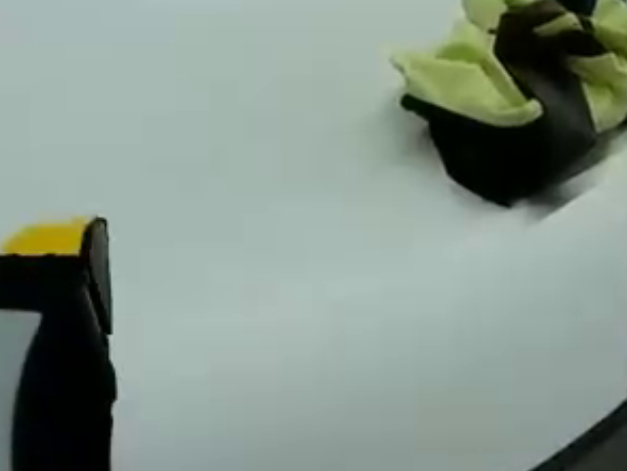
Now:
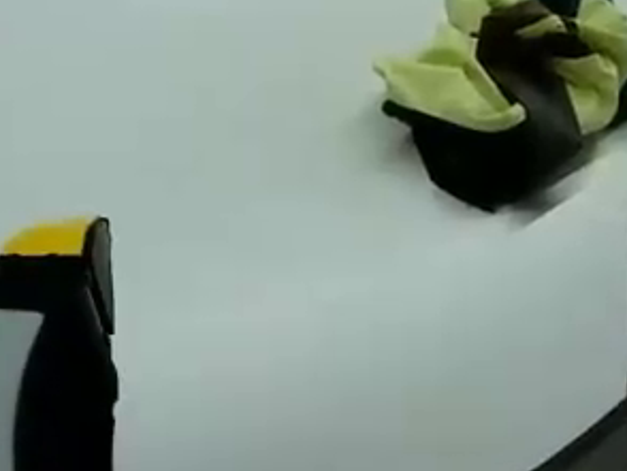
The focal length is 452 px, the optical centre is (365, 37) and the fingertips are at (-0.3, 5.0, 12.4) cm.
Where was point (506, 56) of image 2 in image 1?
[524, 53]
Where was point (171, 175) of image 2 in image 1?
[183, 170]
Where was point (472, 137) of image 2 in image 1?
[489, 132]
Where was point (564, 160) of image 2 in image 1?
[577, 158]
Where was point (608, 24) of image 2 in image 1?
[623, 24]
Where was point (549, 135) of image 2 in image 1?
[564, 132]
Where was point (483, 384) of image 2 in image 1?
[494, 378]
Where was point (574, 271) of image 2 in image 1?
[585, 267]
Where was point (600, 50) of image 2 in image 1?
[615, 49]
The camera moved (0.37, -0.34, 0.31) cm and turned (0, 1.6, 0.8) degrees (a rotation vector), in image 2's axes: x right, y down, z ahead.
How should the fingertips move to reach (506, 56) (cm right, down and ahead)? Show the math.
Same point in image 1: (524, 53)
Lens distortion: small
With the camera's turn undone = (524, 53) rotated by (0, -1.6, -0.8) degrees = (510, 51)
Parallax in y = 51 − 56 = -5 px, too small to triangulate
Estimated depth ≈ 28.0 cm
Right of the camera ≈ 9.0 cm
Down from the camera ≈ 1.2 cm
Offset = (right, down, depth) − fingertips = (9.0, 1.2, 28.0) − (-0.3, 5.0, 12.4) = (9.3, -3.8, 15.6) cm
Is that point where the fingertips would close? no
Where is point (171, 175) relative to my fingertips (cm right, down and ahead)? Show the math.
Same point in image 1: (183, 170)
Lens distortion: too large to triangulate
Estimated depth ≈ 26.7 cm
Right of the camera ≈ -12.7 cm
Down from the camera ≈ 9.1 cm
Offset = (right, down, depth) − fingertips = (-12.7, 9.1, 26.7) − (-0.3, 5.0, 12.4) = (-12.4, 4.1, 14.3) cm
Is that point where the fingertips would close? no
